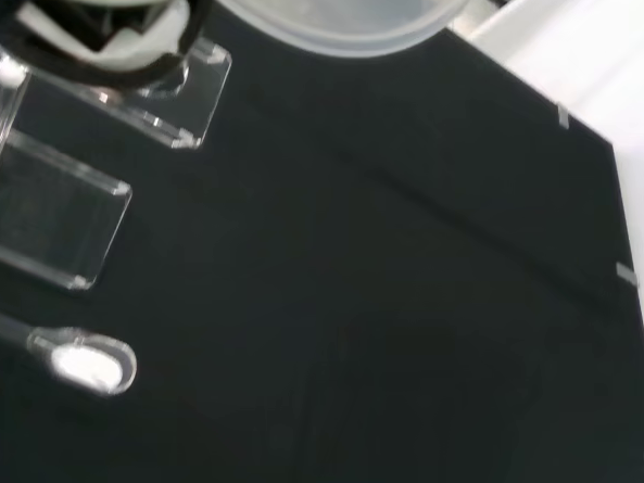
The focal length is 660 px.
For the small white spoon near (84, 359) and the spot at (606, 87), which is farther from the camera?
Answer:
the spot at (606, 87)
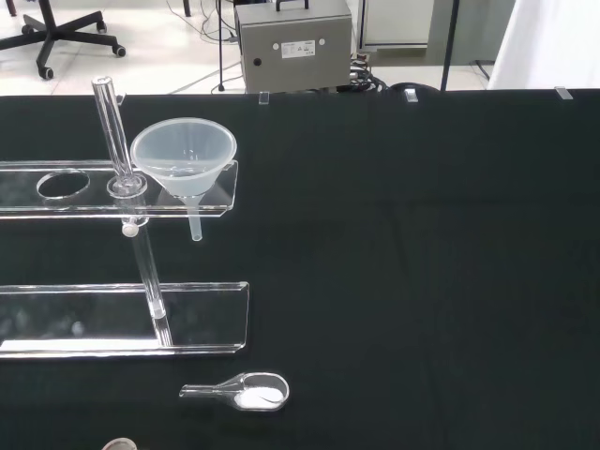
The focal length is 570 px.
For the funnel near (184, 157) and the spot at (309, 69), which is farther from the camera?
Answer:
the spot at (309, 69)
